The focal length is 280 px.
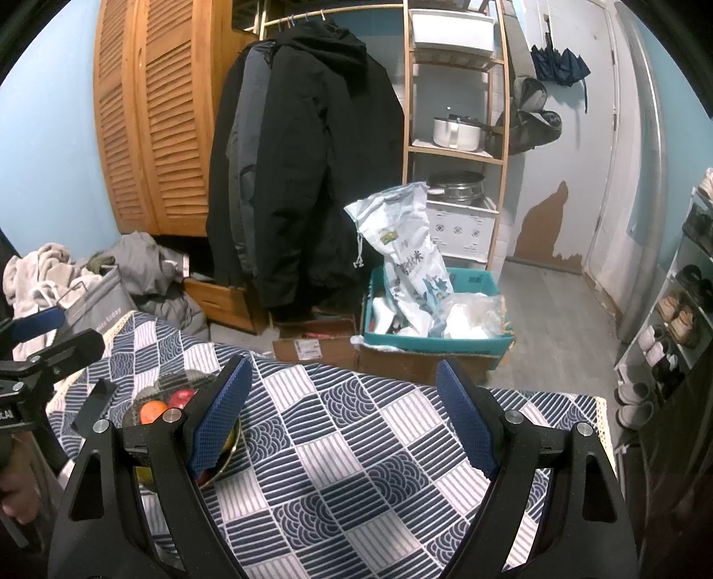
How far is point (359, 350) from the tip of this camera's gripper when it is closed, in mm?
514

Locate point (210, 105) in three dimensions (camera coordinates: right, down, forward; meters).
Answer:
(-0.372, -0.504, 0.569)

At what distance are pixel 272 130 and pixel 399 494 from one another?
0.722 meters

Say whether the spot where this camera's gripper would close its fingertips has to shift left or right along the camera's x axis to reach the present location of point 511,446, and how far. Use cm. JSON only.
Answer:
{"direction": "right", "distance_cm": 4.7}

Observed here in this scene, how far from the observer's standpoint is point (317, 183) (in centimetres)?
59.7

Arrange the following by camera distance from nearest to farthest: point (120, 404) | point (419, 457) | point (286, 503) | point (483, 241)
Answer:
point (286, 503) → point (419, 457) → point (120, 404) → point (483, 241)

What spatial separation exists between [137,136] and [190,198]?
36.0cm

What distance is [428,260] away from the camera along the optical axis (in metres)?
0.692

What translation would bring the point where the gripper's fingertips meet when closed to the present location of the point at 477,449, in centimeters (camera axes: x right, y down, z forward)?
(4.1, 1.5, -6.0)

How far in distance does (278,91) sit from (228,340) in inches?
36.17

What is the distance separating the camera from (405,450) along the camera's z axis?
1.180 feet

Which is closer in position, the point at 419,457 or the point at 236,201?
the point at 419,457

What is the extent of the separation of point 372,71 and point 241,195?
1.900 ft

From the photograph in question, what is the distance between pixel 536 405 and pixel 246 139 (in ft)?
2.688

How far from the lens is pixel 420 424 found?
0.388 m

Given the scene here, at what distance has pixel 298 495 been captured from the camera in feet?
0.964

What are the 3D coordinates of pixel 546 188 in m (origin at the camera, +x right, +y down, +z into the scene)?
(1.176, -0.582, 1.210)

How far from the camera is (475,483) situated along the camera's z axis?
299 millimetres

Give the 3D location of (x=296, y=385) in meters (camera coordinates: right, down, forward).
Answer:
(-0.082, 0.164, 0.440)

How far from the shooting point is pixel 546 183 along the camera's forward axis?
1193 millimetres

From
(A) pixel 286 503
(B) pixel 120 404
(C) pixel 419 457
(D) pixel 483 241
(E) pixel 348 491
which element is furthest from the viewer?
(D) pixel 483 241

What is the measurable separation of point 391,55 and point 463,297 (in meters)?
0.910

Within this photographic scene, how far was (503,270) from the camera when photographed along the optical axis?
4.806ft

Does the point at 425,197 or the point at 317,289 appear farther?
the point at 317,289

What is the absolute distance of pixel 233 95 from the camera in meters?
0.552

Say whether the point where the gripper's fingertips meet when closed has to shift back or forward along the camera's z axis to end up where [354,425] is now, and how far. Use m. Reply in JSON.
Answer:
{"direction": "forward", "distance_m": 0.266}
